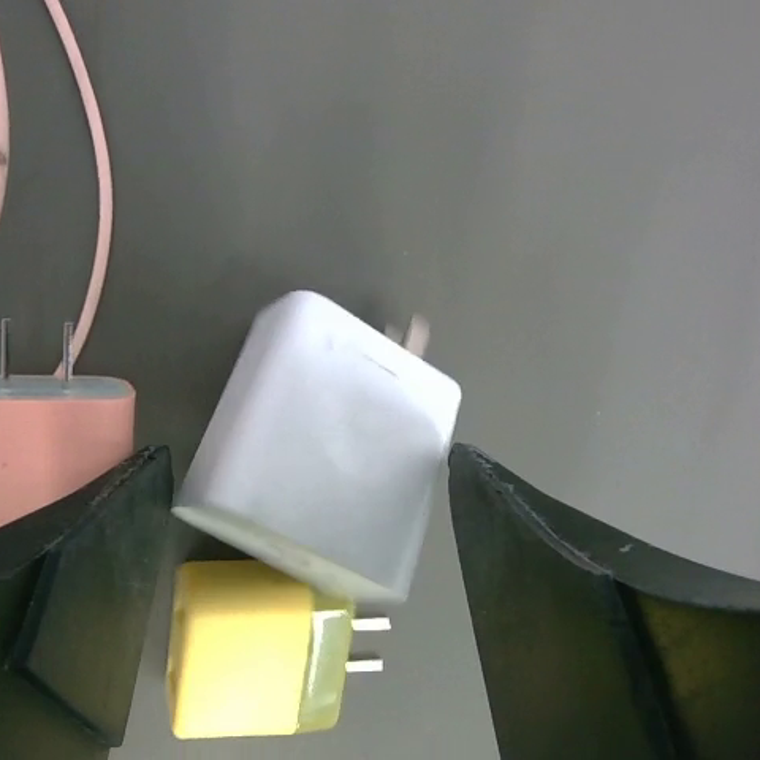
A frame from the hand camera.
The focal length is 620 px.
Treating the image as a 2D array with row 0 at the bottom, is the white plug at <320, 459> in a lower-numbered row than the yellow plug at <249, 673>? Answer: no
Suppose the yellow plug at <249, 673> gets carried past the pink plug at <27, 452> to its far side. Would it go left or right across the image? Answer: left
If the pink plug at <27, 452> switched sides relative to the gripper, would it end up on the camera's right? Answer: yes
